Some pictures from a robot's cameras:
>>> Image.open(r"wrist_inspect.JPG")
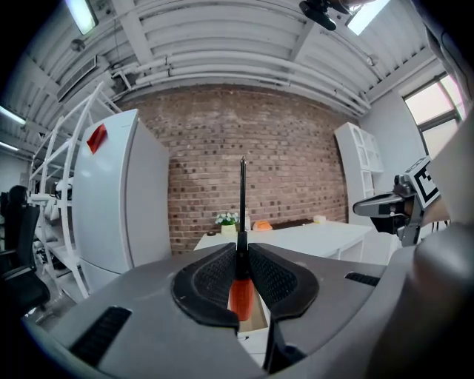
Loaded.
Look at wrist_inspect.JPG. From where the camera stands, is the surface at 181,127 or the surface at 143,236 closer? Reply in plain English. Of the surface at 181,127 and the surface at 143,236, the shallower in depth is the surface at 143,236.
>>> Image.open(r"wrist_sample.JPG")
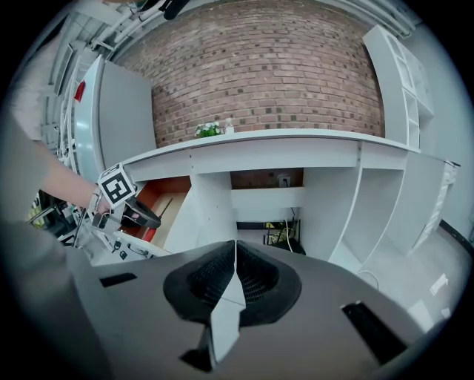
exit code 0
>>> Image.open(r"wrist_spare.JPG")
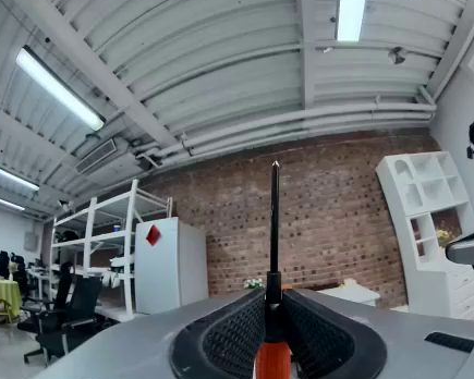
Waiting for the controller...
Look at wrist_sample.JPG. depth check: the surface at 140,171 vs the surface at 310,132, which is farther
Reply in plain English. In terms of distance to the camera, between the surface at 140,171 and the surface at 310,132 the larger belongs to the surface at 140,171.
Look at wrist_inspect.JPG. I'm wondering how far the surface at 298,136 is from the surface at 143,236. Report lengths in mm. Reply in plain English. The straight-line distance between the surface at 143,236 and the surface at 298,136 is 1692 mm.
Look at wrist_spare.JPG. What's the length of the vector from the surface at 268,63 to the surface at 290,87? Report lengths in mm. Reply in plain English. The actual distance between the surface at 268,63 and the surface at 290,87 is close to 398 mm.
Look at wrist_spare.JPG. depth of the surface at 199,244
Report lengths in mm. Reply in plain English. The distance between the lens and the surface at 199,244 is 1707 mm.
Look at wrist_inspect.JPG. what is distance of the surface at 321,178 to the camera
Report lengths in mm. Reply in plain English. In camera coordinates, the surface at 321,178 has a depth of 1180 mm.
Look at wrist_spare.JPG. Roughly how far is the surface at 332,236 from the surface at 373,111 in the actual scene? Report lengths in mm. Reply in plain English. The surface at 373,111 lies at a distance from the surface at 332,236 of about 1609 mm.
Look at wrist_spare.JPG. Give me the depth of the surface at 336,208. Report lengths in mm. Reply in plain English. Relative to the camera, the surface at 336,208 sits at a depth of 1534 mm.
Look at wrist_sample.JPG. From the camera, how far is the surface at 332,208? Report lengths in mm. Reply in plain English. The camera sees the surface at 332,208 at a depth of 392 mm.
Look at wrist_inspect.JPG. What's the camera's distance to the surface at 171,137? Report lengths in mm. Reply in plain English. In camera coordinates, the surface at 171,137 has a depth of 988 mm.
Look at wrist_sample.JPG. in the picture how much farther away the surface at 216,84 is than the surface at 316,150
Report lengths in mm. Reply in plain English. From the camera, the surface at 216,84 is more distant than the surface at 316,150 by 409 mm.
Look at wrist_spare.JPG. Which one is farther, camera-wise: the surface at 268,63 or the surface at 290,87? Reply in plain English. Of the surface at 268,63 and the surface at 290,87, the one farther from the camera is the surface at 290,87.
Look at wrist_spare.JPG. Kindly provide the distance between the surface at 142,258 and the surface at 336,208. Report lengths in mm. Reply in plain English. A straight line from the surface at 142,258 to the surface at 336,208 would be 1997 mm long.
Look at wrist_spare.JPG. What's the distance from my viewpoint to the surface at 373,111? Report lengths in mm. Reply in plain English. Along the camera's viewing axis, the surface at 373,111 is 1498 mm out.
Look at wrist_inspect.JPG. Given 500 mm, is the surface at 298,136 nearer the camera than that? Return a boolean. false
